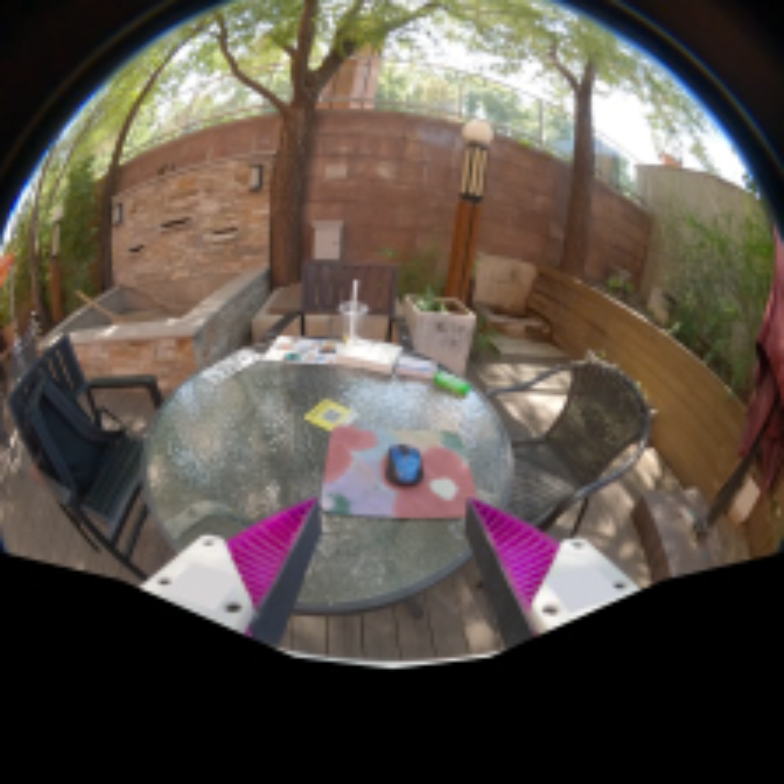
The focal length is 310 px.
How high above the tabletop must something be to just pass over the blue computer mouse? 3.9cm
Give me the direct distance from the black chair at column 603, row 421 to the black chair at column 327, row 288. 135.6cm
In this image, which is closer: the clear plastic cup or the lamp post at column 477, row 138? The clear plastic cup
